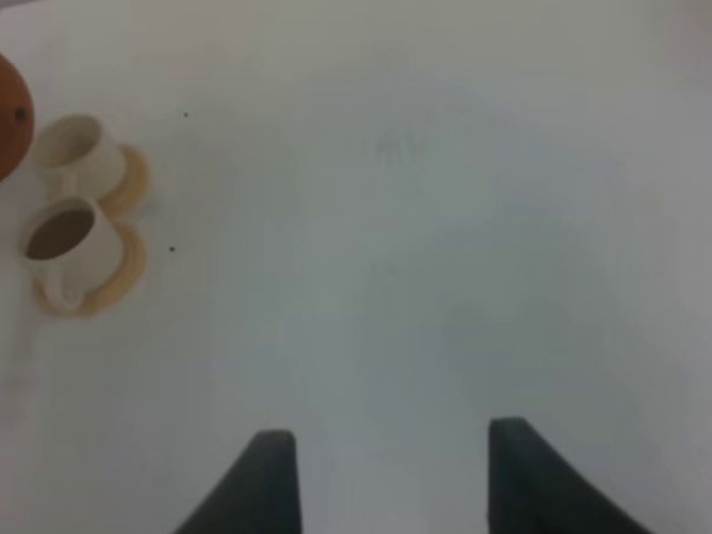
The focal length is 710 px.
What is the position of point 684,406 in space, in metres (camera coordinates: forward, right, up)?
(0.377, 0.171, -0.073)

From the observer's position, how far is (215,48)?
62.9 centimetres

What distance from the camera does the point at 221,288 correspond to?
0.47m

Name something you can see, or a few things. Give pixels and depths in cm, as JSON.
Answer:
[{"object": "teacups", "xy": [68, 242], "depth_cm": 47.6}]

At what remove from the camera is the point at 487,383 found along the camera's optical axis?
402 mm

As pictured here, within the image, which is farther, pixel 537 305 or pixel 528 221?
pixel 528 221

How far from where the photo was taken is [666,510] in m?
0.35

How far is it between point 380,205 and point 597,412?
0.647 feet

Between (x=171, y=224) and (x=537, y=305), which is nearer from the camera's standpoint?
(x=537, y=305)

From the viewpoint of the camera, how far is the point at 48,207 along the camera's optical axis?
0.47 m

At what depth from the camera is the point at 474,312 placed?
0.43 metres

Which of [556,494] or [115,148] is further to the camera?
[115,148]

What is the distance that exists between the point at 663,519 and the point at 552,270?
15.4 centimetres

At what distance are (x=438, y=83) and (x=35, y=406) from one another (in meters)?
0.36

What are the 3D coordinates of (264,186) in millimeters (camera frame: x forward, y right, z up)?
(522, -67, 59)

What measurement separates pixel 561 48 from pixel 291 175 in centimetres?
23.1

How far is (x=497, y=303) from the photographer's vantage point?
43.1cm

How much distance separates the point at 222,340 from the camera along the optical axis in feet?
1.47
